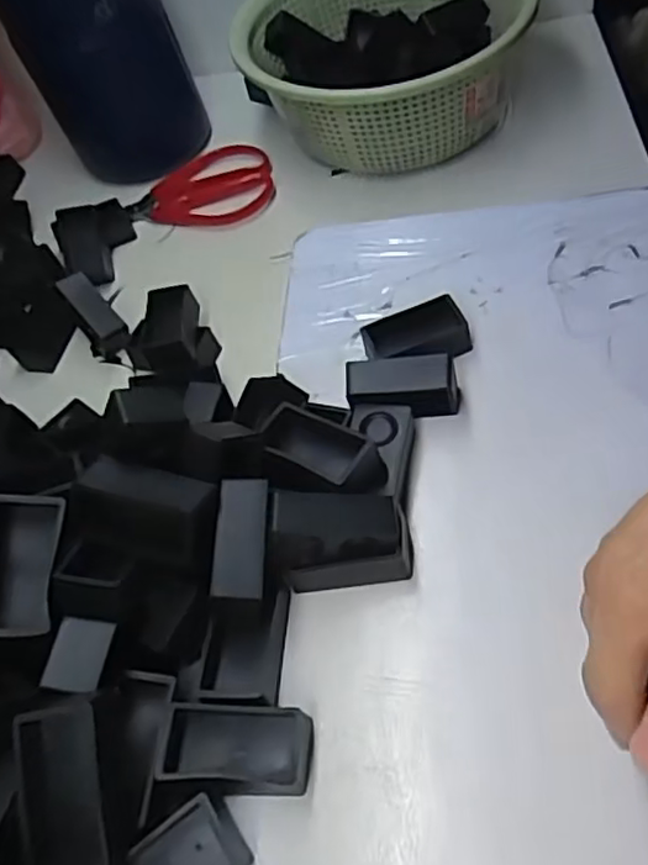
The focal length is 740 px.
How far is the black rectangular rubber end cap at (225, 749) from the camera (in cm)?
22.5
